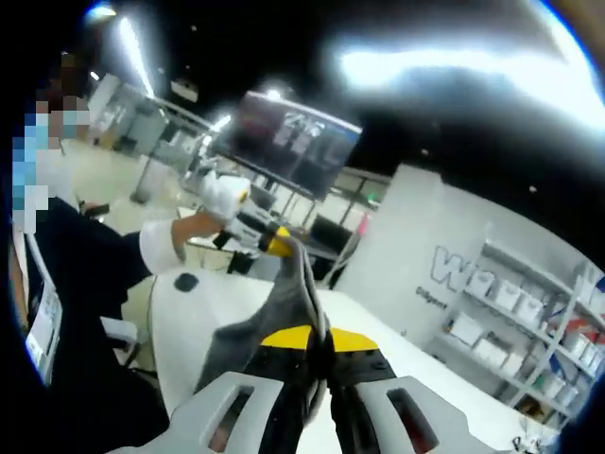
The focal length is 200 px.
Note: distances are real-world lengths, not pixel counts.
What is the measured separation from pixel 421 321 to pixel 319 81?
371.5 cm

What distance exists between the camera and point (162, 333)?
0.31 m

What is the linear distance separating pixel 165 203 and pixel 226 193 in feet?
12.37

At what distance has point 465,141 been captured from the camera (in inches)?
68.82

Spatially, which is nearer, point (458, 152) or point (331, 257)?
point (458, 152)

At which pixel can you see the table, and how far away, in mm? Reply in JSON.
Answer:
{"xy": [180, 312], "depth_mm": 407}

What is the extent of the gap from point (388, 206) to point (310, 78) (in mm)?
2366

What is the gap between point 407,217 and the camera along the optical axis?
9.129ft

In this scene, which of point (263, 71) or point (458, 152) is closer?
point (458, 152)

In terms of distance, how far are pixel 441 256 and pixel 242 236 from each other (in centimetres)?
276.6

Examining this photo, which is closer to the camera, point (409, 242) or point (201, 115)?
point (409, 242)

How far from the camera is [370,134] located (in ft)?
9.59

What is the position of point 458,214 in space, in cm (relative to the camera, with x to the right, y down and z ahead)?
(202.2, -30.5, 233.2)

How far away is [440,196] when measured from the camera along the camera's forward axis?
253.7 centimetres

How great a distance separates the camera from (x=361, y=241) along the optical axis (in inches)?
123.43

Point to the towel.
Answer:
(284, 298)

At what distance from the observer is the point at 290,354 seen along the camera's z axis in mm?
74

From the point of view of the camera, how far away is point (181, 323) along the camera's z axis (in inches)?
14.82

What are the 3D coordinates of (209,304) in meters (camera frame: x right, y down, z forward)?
(-0.320, 0.206, 0.518)
